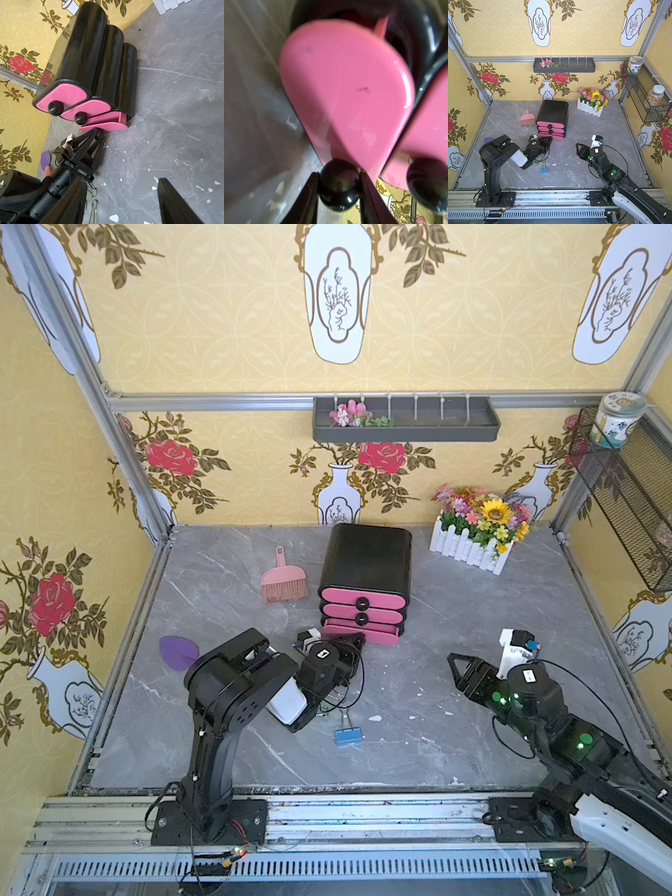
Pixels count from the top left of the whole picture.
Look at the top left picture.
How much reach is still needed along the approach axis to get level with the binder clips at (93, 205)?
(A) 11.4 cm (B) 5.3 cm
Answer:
(A)
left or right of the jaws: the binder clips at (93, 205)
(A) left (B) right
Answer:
(A)
